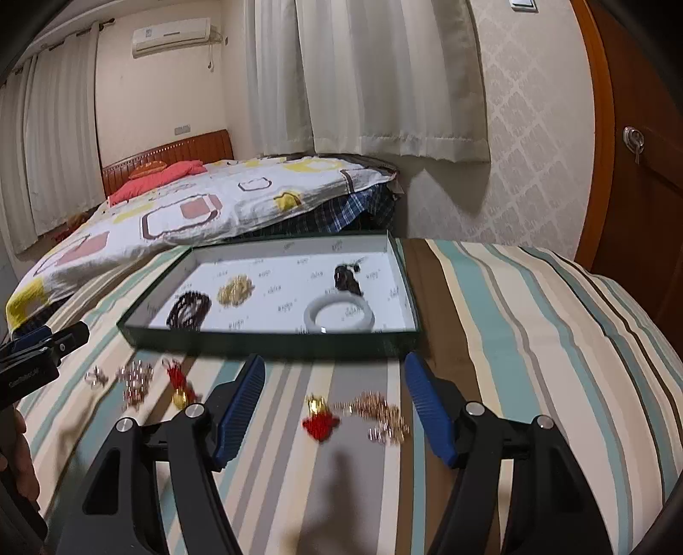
* **the red tassel charm seen at x=319, y=418 observed depth:** 16.9 centimetres
* **the spot at x=332, y=284 camera range:** 32.2 centimetres
* **straight-line distance the spot at x=317, y=113 to the red tassel charm seen at x=319, y=418:** 126.5 centimetres
* **depth reading for the spot at x=244, y=409:** 8.6 centimetres
